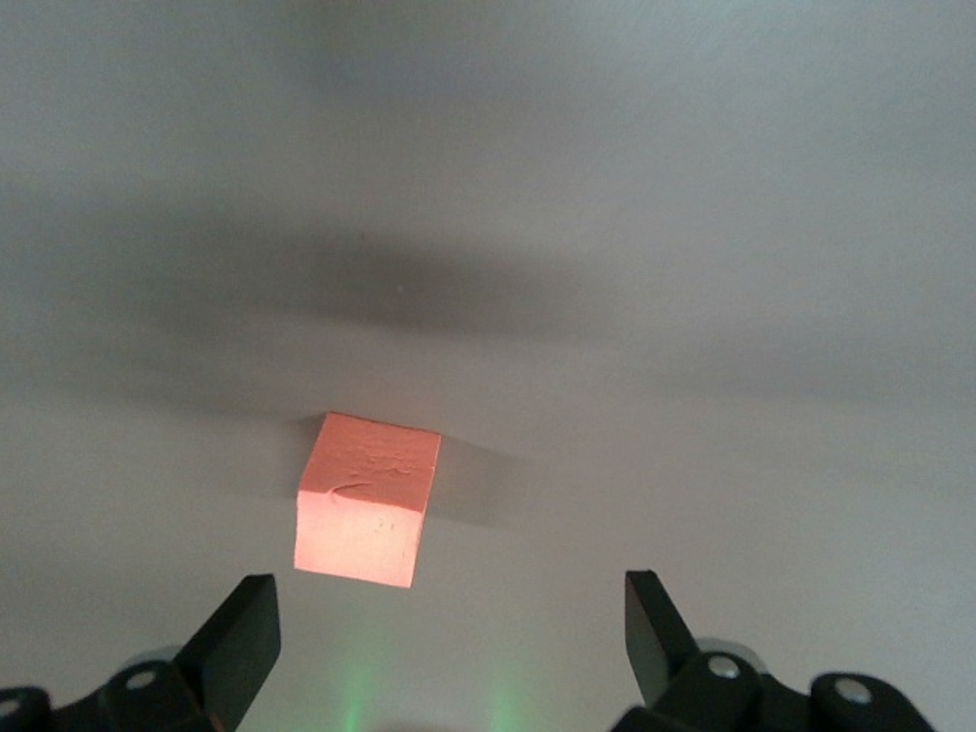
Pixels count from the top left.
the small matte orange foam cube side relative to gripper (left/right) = left
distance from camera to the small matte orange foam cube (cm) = 28.7
